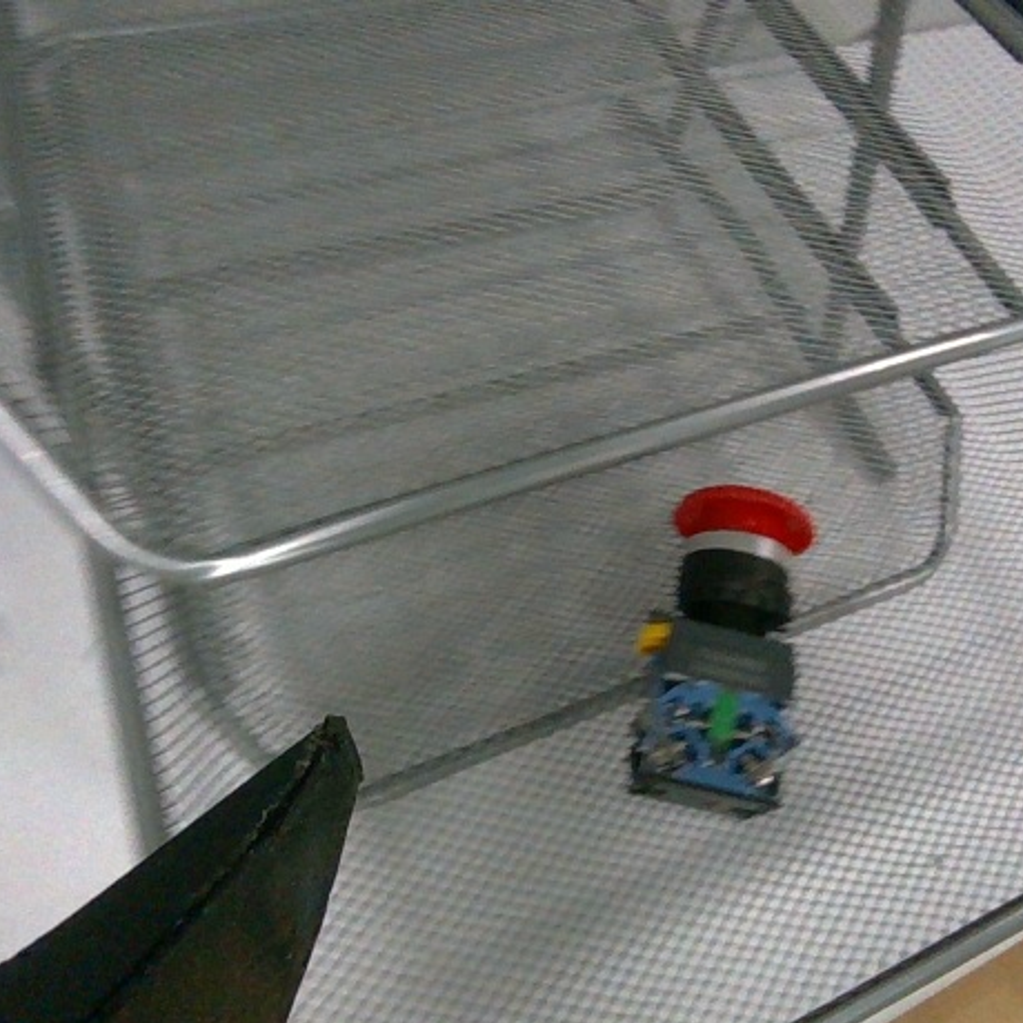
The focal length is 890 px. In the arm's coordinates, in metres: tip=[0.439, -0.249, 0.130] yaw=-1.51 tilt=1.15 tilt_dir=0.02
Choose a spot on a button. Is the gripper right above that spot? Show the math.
Button: at (723, 670)
Spot straight below the gripper: (573, 1006)
Error right in the picture: about 0.026 m
Error up in the picture: about 0.058 m
Picture right, in the arm's axes = (cos(yaw), sin(yaw)) = (cos(-1.51), sin(-1.51)) = (0.061, -0.998)
Picture up, in the arm's axes = (-sin(yaw), cos(yaw)) = (0.998, 0.061)
Move = error right * picture right + error up * picture up = 0.026 * (0.061, -0.998) + 0.058 * (0.998, 0.061) = (0.059, -0.022) m
Target = tip + move = (0.439, -0.249) + (0.059, -0.022) = (0.498, -0.271) m
Length of the move = sqrt(0.059^2 + (-0.022)^2) = 0.063 m
Lined up (within 0.02 m)? 0.063 >= 0.02, so no
